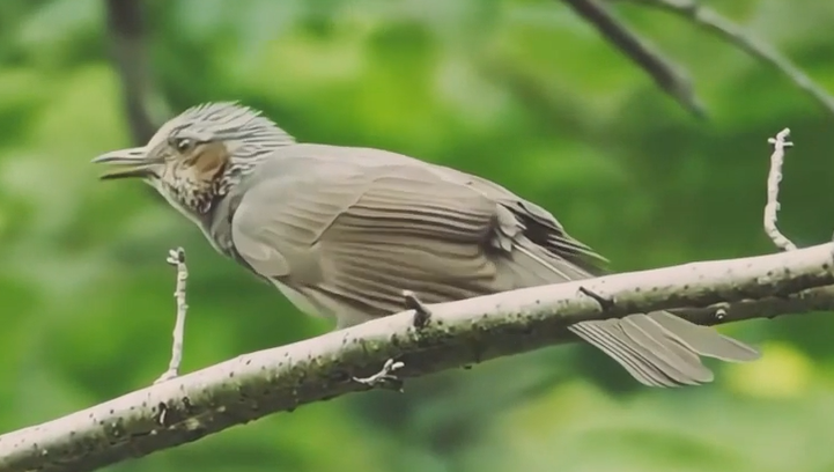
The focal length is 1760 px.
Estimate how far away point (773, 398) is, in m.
0.853
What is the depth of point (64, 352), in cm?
90.8
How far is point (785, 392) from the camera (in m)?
0.855
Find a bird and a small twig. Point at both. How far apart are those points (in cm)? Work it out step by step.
Bird: pixel (384, 231), depth: about 64.2 cm
Small twig: pixel (181, 314), depth: about 61.7 cm
Gap across the image: about 7.7 cm
Depth gap = 64.2 - 61.7 = 2.5 cm
Distance = sqrt(gap across the image^2 + depth gap^2) = sqrt(7.7^2 + 2.5^2) = 8.1 cm
